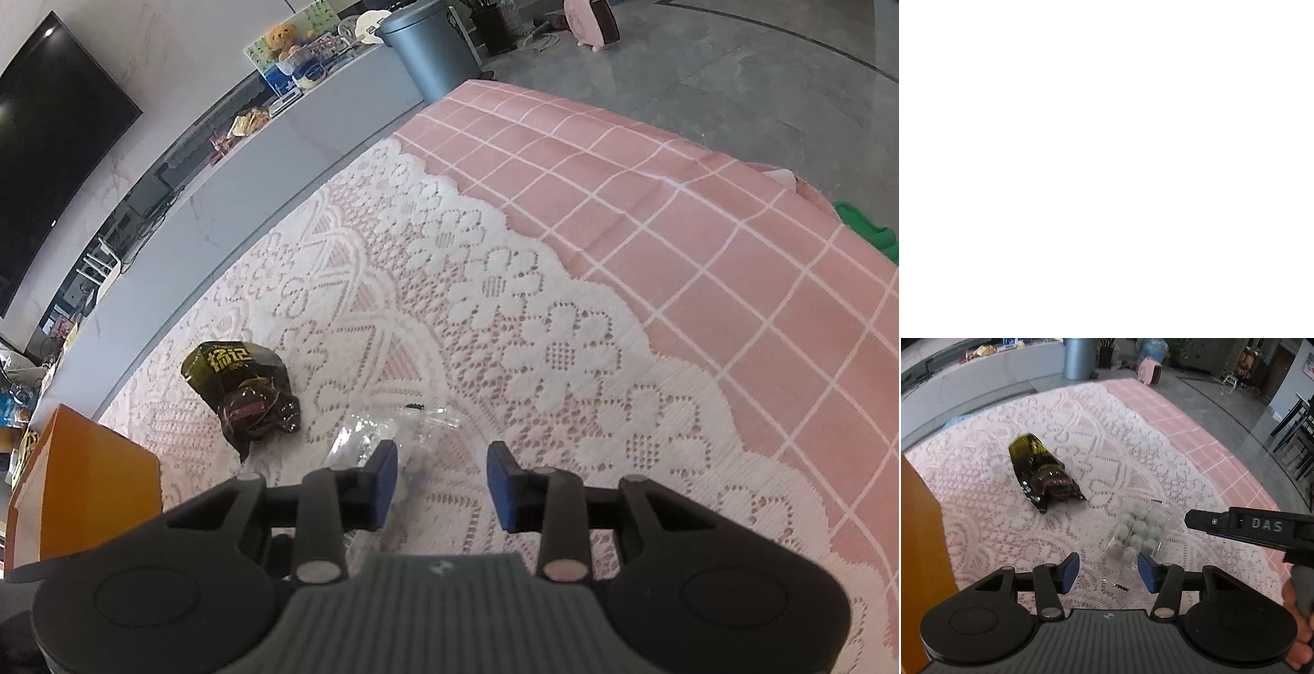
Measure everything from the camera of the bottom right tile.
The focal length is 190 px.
Q: Tell me: the dark green packet @ (x=1041, y=474) or the spot at (x=1150, y=394), which is nearer the camera?
A: It looks like the dark green packet @ (x=1041, y=474) is nearer.
Q: between the spot at (x=1269, y=542) and the spot at (x=986, y=462) which is further from camera
A: Looks like the spot at (x=986, y=462).
Q: Between the spot at (x=1189, y=563) and the spot at (x=1162, y=352), which is further from where the shot was taken?
A: The spot at (x=1162, y=352), I'd say.
Q: Is the spot at (x=1125, y=579) out past 30 cm from the camera? Reply YES or NO.
A: NO.
Q: How far away from the viewer does the spot at (x=966, y=536) sit?
A: I'd say 17.7 cm.
Q: I need the actual distance from the dark green packet @ (x=1041, y=474) to the spot at (x=1189, y=563), not the on-screen one.
A: About 19.6 cm apart.
